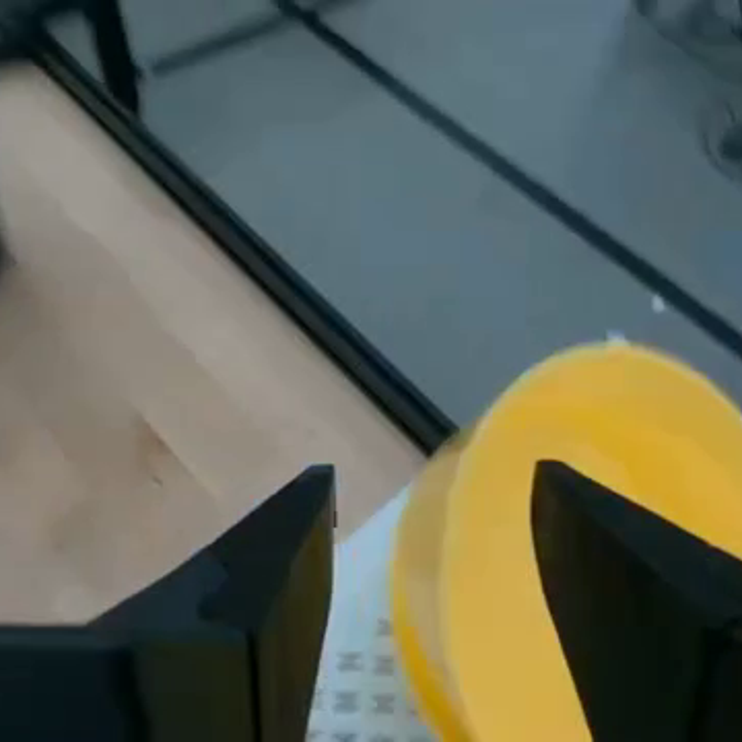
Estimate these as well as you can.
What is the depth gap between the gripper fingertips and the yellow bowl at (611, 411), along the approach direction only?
Around 89 mm to go.
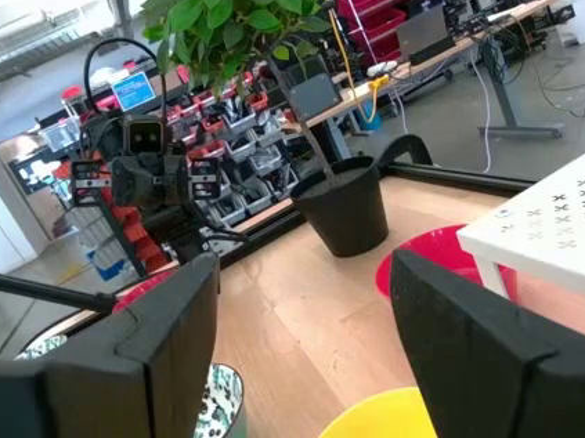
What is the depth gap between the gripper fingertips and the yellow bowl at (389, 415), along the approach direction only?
Around 122 mm to go.
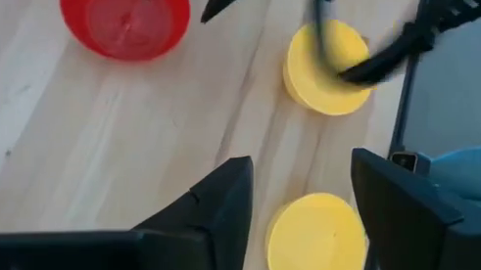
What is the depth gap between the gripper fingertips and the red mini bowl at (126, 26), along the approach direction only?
Around 256 mm to go.
